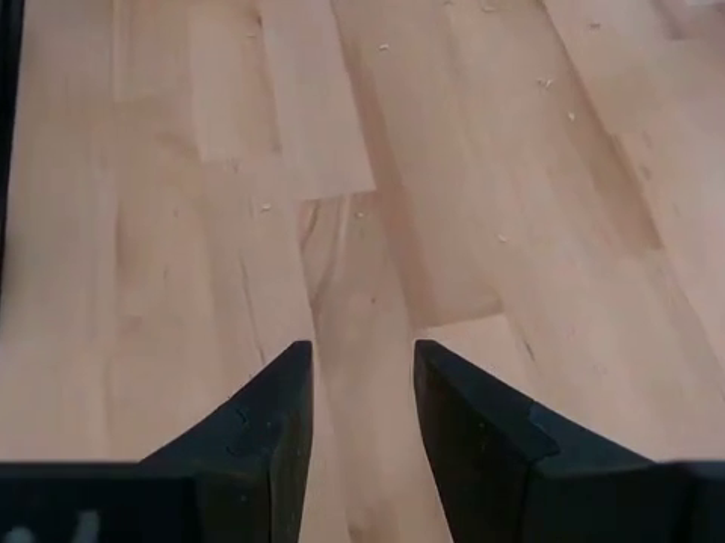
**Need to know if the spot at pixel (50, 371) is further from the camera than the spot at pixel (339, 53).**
No.

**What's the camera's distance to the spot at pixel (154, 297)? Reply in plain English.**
In camera coordinates, the spot at pixel (154, 297) has a depth of 23.0 cm.

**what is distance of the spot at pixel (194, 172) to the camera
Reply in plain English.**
The spot at pixel (194, 172) lies at roughly 26.0 cm from the camera.

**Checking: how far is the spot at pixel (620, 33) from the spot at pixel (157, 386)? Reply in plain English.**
In the real scene, the spot at pixel (620, 33) and the spot at pixel (157, 386) are separated by 34.6 cm, point to point.

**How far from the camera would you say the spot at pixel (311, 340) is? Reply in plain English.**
Looking through the camera, the spot at pixel (311, 340) is about 22.9 cm away.

